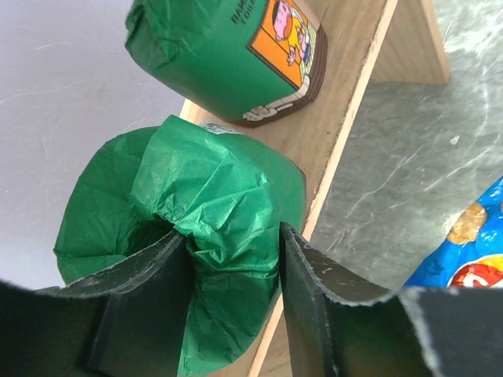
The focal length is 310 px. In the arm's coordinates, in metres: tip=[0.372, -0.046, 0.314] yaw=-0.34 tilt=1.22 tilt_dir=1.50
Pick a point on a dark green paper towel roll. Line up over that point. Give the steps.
Dark green paper towel roll: at (197, 204)
Going straight down, the gripper lands at: (238, 226)
Error right in the picture ≈ 0.006 m (as if seen from straight overhead; perspective puts the point's pixel left of the landing spot)
Error up in the picture ≈ 0.005 m
Picture right, in the arm's axes = (cos(yaw), sin(yaw)) = (cos(-0.34), sin(-0.34)) = (0.943, -0.333)
Picture up, in the arm's axes = (-sin(yaw), cos(yaw)) = (0.333, 0.943)
Move = error right × picture right + error up × picture up = 0.006 × (0.943, -0.333) + 0.005 × (0.333, 0.943) = (0.007, 0.003) m
Goal = tip + move = (0.372, -0.046) + (0.007, 0.003) = (0.379, -0.043) m
Distance to move = √(0.007² + 0.003²) = 0.008 m
Already lined up (within 0.02 m)? 0.008 < 0.02, so yes
